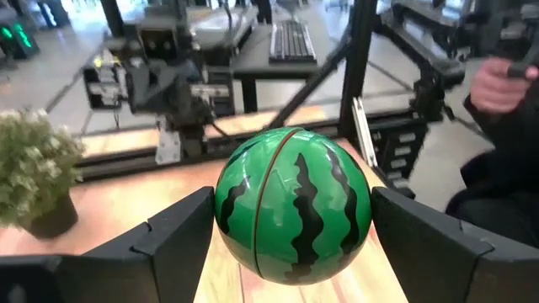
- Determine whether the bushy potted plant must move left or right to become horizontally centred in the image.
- Right.
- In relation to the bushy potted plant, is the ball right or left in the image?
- Right.
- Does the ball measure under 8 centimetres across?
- Yes.
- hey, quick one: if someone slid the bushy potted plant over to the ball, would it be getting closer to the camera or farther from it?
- Closer.
